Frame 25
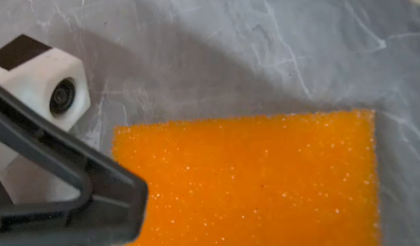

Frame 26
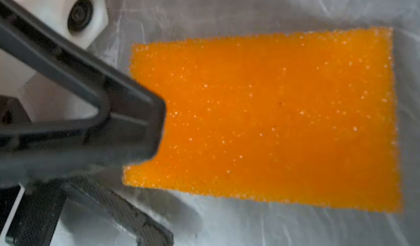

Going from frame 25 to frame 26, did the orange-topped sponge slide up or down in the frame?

up

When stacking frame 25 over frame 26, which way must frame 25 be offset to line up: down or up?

up

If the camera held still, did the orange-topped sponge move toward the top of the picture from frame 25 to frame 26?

yes

